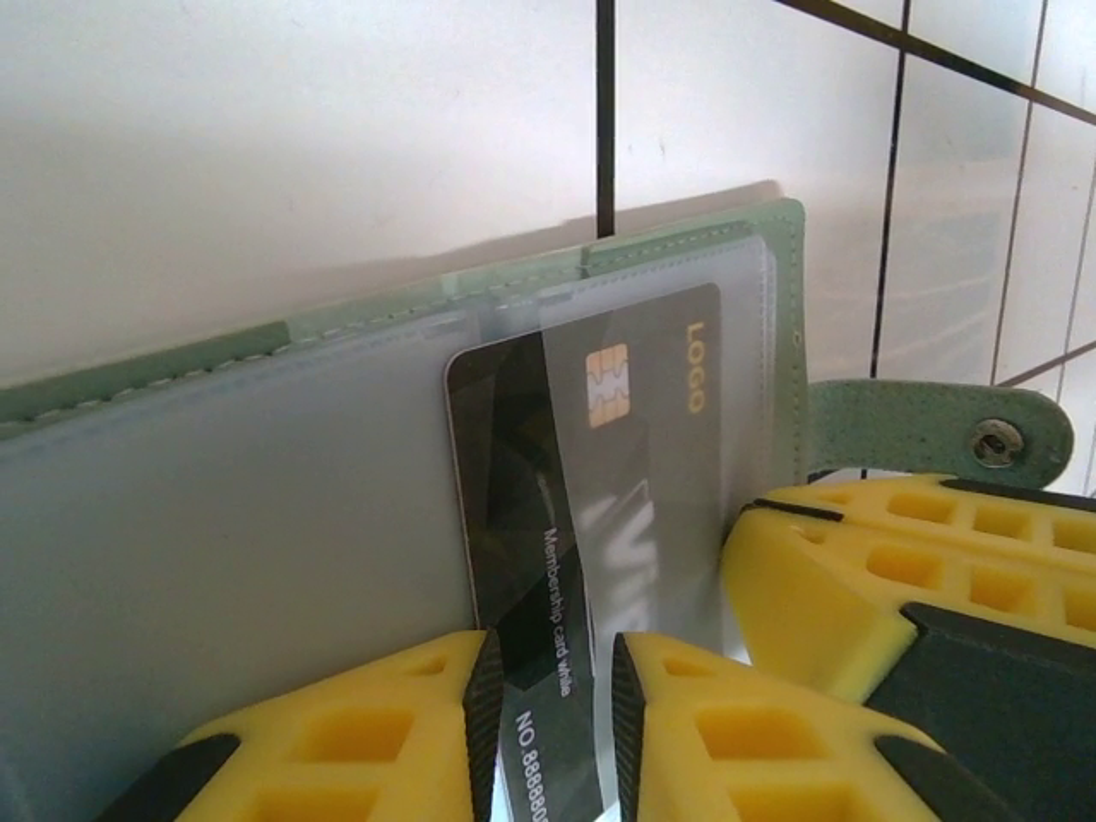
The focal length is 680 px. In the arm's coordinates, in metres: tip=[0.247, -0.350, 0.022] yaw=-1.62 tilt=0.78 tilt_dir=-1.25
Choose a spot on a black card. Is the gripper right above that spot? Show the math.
Black card: pixel (572, 497)
Where the gripper would land: (523, 643)
Error right in the image ≈ 0.010 m
Error up in the image ≈ 0.021 m
Image right, in the arm's axes = (cos(yaw), sin(yaw)) = (cos(-1.62), sin(-1.62)) = (-0.049, -0.999)
Image up, in the arm's axes = (-sin(yaw), cos(yaw)) = (0.999, -0.049)
Move = error right × image right + error up × image up = 0.010 × (-0.049, -0.999) + 0.021 × (0.999, -0.049) = (0.020, -0.011) m
Goal = tip + move = (0.247, -0.350) + (0.020, -0.011) = (0.267, -0.361) m
Length of the move = √(0.020² + (-0.011)²) = 0.023 m
Lined up (within 0.02 m)? 0.023 ≥ 0.02, so no
